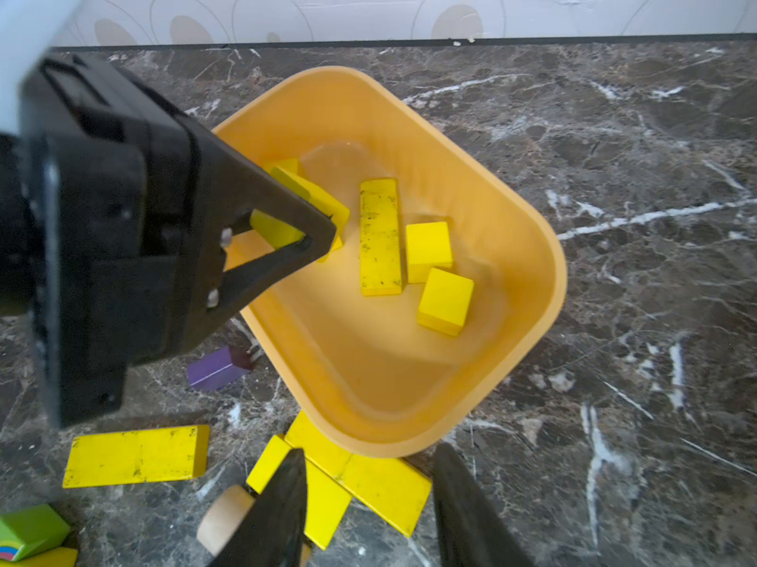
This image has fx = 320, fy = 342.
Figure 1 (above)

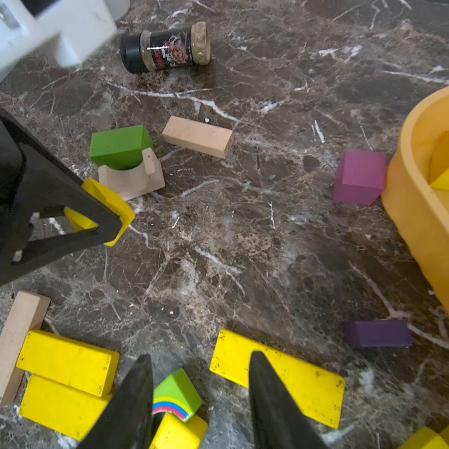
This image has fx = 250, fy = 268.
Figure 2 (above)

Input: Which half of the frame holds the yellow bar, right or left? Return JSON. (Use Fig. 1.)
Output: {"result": "left"}
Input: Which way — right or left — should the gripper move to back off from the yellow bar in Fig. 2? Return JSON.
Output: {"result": "right"}
